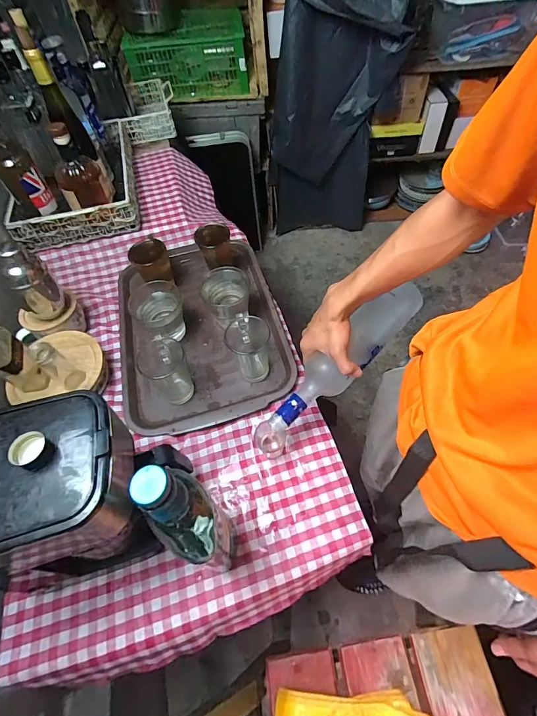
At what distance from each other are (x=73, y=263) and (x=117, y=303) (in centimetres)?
15.4

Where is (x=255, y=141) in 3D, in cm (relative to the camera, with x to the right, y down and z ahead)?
(-5.0, -85.1, 133.3)

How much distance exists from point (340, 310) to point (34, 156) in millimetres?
890

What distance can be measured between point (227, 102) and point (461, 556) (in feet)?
4.739

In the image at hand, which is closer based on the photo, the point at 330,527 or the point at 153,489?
the point at 153,489

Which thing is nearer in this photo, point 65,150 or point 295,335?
point 65,150

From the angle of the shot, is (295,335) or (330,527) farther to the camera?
(295,335)

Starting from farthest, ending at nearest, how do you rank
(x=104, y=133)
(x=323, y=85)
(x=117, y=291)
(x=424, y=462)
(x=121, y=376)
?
(x=323, y=85), (x=104, y=133), (x=117, y=291), (x=121, y=376), (x=424, y=462)

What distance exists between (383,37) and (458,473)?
1312 mm

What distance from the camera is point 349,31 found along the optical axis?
1.018 m

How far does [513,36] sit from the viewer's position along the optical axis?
3.604 ft

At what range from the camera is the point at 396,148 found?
1437 millimetres

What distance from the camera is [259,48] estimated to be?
3.499ft

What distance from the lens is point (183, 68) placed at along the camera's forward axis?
1155 mm

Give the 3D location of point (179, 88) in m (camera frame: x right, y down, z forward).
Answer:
(-0.313, -0.954, 1.187)

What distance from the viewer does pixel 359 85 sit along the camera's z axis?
1183 mm

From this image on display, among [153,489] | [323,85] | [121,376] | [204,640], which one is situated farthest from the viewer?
[323,85]

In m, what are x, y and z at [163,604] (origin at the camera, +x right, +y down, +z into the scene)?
(-0.132, 0.307, 0.530)

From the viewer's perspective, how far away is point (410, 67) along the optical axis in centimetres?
115.7

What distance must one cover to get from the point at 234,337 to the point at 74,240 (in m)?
0.444

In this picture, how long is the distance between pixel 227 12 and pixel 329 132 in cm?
54.9

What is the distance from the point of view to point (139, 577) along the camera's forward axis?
544 millimetres

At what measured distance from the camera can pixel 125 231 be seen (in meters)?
0.819
